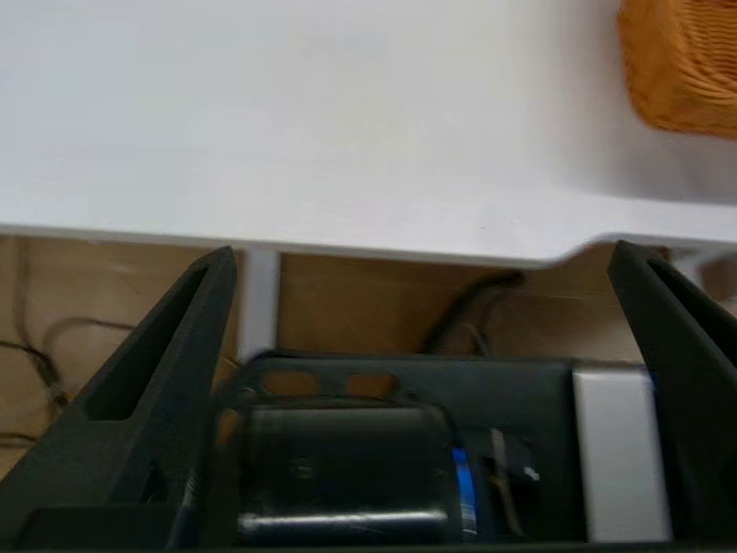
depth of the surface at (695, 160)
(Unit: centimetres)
Depth: 37.5 cm.
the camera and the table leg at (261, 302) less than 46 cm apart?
no
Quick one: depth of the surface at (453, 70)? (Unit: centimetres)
It's about 37.0 cm away.
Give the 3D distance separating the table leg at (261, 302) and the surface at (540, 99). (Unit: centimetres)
80.5 cm
